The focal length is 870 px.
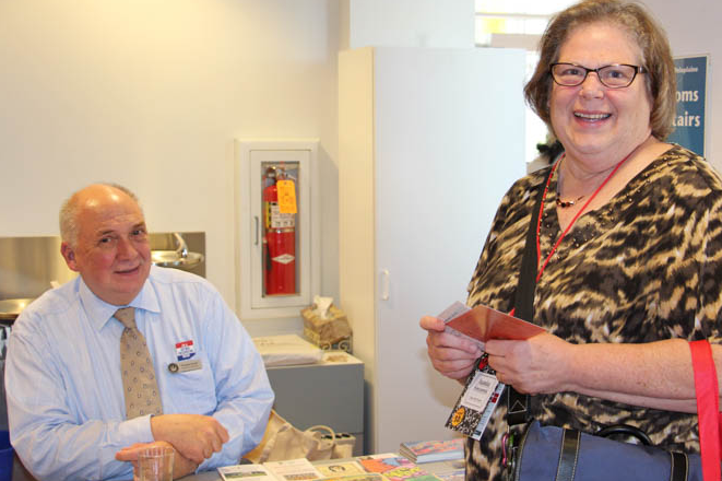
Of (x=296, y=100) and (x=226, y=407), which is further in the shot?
(x=296, y=100)

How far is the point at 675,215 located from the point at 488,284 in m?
0.42

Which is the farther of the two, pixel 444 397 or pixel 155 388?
pixel 444 397

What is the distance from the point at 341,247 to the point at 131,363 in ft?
7.77

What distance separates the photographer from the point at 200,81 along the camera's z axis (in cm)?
473

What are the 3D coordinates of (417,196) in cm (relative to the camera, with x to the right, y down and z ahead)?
(29, -22, 440)

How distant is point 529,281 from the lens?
5.26 feet

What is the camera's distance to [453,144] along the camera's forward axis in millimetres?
4427

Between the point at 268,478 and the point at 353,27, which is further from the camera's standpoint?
the point at 353,27

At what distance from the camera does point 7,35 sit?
442 centimetres

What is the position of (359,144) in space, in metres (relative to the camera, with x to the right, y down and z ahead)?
(-0.01, -0.50, 4.53)

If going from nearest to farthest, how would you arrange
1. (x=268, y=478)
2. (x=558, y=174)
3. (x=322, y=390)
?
(x=558, y=174), (x=268, y=478), (x=322, y=390)

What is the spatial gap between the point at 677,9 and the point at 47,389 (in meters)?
2.01

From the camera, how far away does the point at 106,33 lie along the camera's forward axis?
4559 mm

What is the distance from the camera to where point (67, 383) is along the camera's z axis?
2.50 m

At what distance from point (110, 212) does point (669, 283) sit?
5.80 feet

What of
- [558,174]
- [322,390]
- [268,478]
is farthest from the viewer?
[322,390]

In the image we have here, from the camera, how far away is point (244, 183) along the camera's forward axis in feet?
15.5

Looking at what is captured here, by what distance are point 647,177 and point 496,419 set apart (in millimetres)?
518

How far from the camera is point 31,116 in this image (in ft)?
14.7

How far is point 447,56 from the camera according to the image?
4.39 meters

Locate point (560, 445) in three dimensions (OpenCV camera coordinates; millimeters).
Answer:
(321, 329, 1407)

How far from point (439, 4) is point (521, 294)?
3637mm
